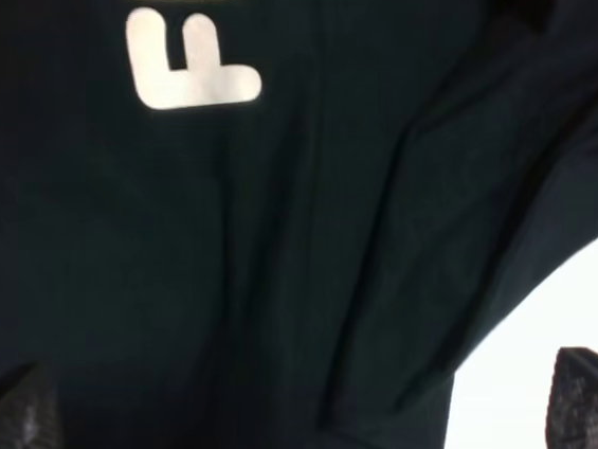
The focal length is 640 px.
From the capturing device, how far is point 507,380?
1.061 ft

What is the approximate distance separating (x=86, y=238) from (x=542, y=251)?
0.193 meters

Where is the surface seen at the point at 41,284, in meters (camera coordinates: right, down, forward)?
(-0.097, 0.023, 0.243)

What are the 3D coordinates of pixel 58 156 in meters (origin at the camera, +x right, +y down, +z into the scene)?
(-0.086, -0.024, 0.231)

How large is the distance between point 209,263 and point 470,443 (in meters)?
0.171

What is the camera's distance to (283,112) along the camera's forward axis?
9.59 inches

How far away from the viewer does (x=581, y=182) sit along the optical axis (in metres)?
0.285

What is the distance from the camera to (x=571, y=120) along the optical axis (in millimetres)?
276

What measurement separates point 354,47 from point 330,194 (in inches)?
2.24

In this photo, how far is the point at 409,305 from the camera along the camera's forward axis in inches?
10.87

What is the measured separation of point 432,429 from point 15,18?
236 millimetres

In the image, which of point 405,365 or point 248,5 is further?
point 405,365

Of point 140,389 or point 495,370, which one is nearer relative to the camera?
point 140,389

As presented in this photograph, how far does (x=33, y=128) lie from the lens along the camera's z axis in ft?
0.744

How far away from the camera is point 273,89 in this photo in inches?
9.49

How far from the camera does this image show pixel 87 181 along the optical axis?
0.236 metres

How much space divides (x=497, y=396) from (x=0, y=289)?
235 millimetres

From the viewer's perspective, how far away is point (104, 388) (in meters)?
0.259

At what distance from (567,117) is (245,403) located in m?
0.180

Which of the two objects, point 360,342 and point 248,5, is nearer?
point 248,5

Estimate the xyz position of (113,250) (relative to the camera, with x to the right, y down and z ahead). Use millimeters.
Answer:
(-71, 10, 245)
